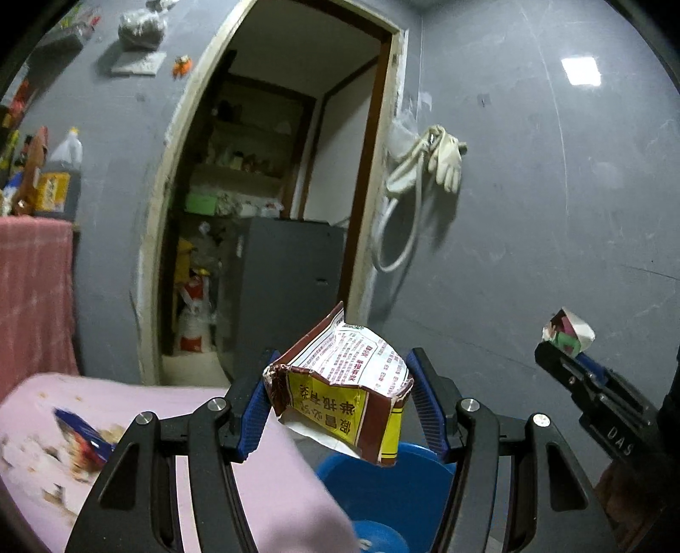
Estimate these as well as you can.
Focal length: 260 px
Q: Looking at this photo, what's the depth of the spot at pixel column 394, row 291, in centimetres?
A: Close to 97.5 cm.
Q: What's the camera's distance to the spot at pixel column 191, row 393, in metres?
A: Estimated at 0.335 m.
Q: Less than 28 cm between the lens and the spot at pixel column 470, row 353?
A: No
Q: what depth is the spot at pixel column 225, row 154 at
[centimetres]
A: Somewhere near 166.5 cm.
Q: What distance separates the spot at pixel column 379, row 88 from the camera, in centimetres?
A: 89.9 cm, roughly.
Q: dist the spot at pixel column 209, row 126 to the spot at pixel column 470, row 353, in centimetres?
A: It's about 214.8 cm.
